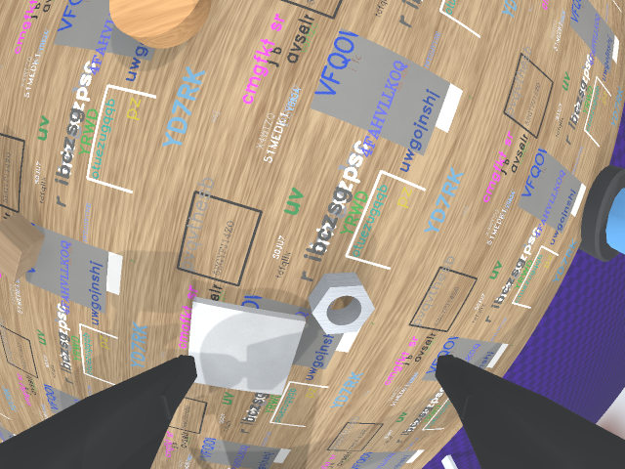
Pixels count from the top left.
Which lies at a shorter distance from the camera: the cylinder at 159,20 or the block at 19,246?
cylinder
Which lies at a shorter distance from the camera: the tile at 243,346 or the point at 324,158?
point at 324,158
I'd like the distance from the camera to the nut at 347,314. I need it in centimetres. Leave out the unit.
18.7
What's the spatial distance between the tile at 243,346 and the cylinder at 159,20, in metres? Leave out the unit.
0.185
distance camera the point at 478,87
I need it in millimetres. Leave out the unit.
158
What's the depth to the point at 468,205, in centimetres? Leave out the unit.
18.3
